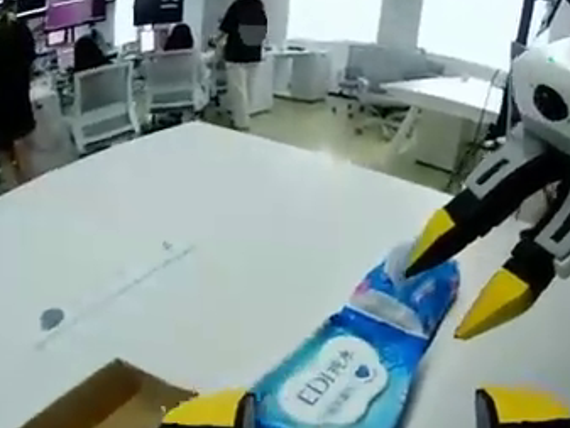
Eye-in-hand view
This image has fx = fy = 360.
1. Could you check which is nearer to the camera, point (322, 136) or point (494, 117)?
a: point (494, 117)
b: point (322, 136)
a
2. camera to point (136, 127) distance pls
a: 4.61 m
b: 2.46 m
b
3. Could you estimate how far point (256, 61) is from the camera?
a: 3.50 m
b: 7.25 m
a
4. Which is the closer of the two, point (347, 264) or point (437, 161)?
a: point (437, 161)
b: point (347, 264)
b
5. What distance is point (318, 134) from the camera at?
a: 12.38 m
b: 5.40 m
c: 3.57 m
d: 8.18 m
c
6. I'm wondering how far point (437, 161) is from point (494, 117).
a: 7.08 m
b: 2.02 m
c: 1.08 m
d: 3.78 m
c
